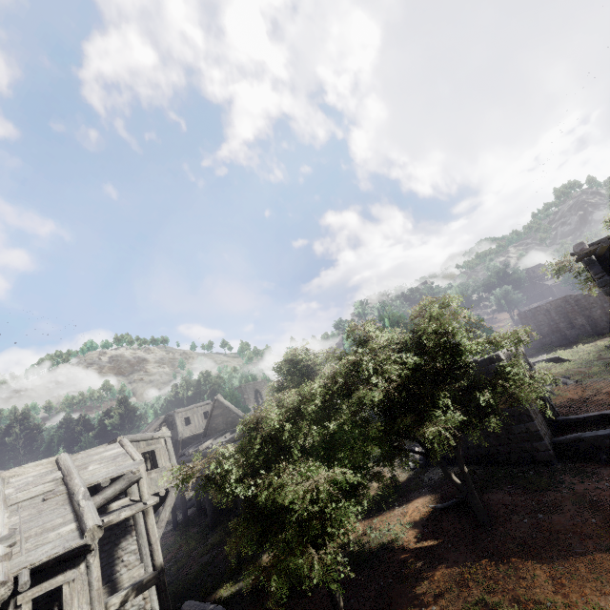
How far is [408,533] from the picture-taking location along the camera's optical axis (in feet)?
40.9

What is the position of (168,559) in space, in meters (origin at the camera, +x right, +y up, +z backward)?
(-9.62, -17.87, -21.45)

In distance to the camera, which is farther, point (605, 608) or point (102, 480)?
point (102, 480)

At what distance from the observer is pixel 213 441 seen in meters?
24.6

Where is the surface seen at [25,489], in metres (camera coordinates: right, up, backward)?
(-10.91, -7.19, -11.90)

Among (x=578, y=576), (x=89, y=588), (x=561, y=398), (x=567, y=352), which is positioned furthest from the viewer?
(x=567, y=352)

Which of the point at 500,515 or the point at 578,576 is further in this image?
the point at 500,515

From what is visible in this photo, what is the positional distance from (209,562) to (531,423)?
18.9 metres

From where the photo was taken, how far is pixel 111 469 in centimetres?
1338

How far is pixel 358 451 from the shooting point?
973 cm

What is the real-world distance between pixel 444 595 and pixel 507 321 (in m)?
75.8

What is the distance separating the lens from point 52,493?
1175 cm

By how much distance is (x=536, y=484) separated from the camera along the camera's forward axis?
12.0 metres

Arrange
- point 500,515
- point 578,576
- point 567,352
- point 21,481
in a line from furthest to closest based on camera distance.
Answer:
point 567,352, point 21,481, point 500,515, point 578,576

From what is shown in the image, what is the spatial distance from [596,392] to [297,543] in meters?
24.1

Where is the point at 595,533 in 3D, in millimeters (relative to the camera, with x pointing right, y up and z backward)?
(8549, -6724, -8984)

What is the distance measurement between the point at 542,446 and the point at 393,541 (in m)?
8.08

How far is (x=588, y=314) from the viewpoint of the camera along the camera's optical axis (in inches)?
1523

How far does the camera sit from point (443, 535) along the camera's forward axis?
453 inches

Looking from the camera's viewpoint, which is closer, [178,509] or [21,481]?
[21,481]

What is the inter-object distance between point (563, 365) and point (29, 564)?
128ft

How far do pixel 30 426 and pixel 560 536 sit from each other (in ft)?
305

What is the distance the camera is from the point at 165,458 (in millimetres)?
16812
